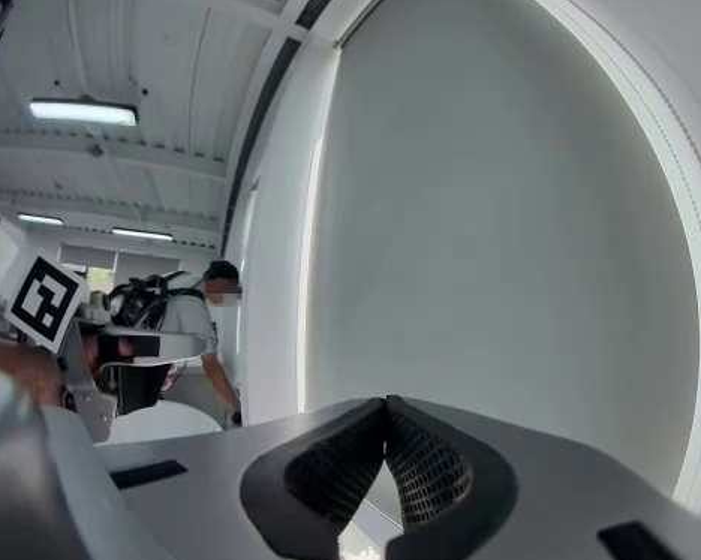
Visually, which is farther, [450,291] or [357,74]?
[357,74]

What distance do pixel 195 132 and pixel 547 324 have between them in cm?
302.2

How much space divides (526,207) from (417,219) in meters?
0.17

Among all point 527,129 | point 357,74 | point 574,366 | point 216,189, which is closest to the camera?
point 574,366

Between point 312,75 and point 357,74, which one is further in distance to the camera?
point 312,75

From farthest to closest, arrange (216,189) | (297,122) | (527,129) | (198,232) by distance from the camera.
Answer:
(198,232) > (216,189) > (297,122) > (527,129)

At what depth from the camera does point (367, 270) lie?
1.446 ft

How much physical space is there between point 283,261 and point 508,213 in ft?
2.00

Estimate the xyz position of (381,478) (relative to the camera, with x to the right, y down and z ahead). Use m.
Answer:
(0.049, 0.382, 0.348)

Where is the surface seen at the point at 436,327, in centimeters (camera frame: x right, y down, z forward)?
(11.6, 6.5, 28.9)

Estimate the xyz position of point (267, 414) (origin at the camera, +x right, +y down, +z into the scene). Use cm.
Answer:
(-25.3, 39.3, 60.1)

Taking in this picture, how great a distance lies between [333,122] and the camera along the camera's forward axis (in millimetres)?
722

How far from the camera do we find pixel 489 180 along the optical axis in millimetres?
236

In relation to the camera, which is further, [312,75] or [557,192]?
[312,75]

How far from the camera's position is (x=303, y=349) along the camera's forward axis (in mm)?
679

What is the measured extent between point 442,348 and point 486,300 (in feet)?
0.29

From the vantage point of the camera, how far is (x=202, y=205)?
3.75m

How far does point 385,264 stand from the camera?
15.54 inches

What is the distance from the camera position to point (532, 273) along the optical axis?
0.615ft

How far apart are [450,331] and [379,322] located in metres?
0.15

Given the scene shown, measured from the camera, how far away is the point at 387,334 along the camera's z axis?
0.38 m

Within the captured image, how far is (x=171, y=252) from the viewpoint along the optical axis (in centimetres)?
536.7

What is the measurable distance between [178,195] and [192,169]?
1439mm
